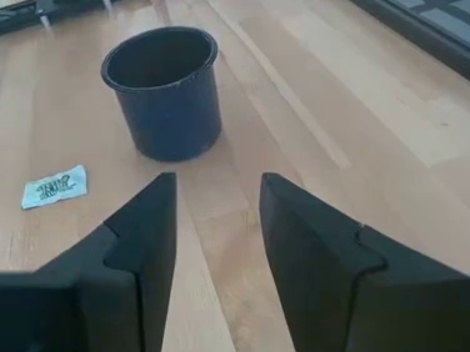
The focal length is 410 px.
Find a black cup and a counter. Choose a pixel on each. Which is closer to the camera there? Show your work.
Black cup: at (163, 89), depth: about 31.3 cm
Counter: at (380, 124), depth: about 36.0 cm
Compare the depths: 31.3 < 36.0
Closer to the camera: black cup
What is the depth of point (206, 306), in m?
0.269
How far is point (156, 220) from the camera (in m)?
0.077
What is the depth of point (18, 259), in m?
0.326
